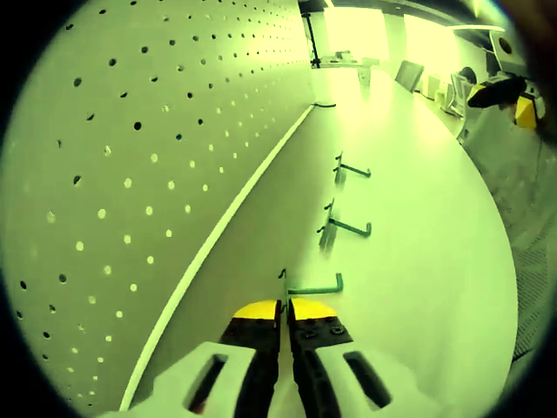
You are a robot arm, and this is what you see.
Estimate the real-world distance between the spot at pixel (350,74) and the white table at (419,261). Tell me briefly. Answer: About 1283 mm, straight-line.
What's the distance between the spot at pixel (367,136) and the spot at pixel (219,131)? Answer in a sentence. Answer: They're about 236 mm apart.
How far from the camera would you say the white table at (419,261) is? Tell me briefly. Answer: Close to 119 mm.
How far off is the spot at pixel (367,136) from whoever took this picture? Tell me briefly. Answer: Somewhere near 265 mm.
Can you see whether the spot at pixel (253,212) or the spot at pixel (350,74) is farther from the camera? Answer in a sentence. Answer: The spot at pixel (350,74) sits farther back.
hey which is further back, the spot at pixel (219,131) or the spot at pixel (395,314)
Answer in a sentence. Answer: The spot at pixel (219,131) sits farther back.
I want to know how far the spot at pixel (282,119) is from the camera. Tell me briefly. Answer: Maybe 267 mm.
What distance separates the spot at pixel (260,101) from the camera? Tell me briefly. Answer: Approximately 201 mm.
